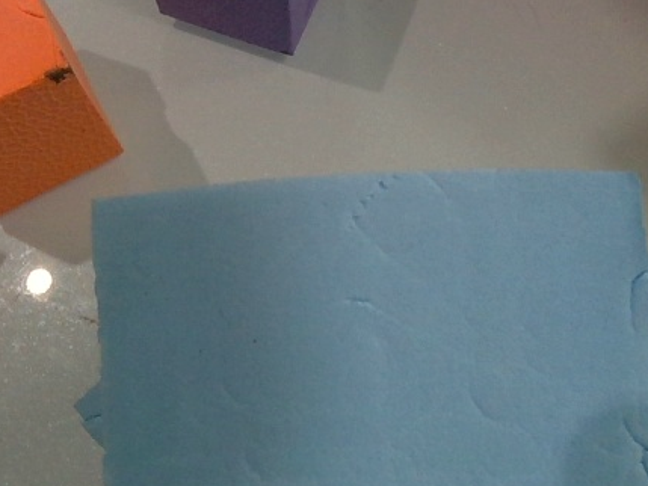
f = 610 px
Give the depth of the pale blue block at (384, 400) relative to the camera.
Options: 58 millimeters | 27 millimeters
58 millimeters
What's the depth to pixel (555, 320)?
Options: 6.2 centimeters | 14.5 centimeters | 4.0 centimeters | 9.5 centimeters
6.2 centimeters
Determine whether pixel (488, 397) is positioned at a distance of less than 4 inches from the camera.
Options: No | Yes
Yes
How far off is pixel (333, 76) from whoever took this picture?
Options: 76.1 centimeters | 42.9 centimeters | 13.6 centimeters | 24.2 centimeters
24.2 centimeters
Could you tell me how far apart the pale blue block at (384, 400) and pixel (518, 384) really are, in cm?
1.4 centimeters
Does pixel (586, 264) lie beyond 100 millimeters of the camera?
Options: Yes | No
No
